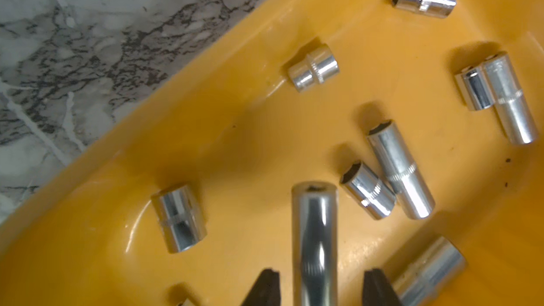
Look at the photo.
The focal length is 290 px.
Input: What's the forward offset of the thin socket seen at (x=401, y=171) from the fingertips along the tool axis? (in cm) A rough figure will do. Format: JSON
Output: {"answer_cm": 5}
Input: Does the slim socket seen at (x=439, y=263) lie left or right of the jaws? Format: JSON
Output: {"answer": "right"}
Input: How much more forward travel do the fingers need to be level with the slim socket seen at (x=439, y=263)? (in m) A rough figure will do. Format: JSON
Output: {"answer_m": 0.04}
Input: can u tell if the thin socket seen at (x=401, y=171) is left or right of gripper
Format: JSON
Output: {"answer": "right"}
